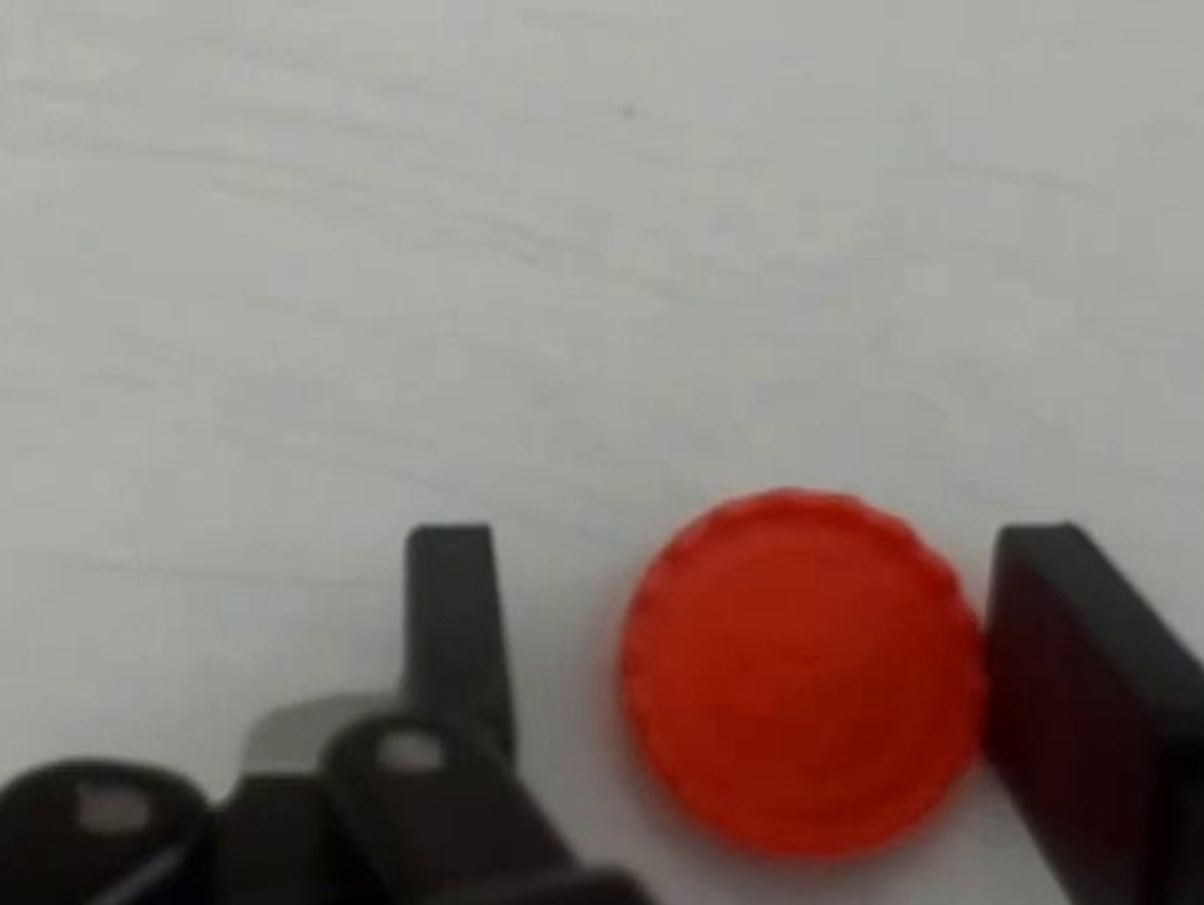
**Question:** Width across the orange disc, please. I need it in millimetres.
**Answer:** ~31 mm

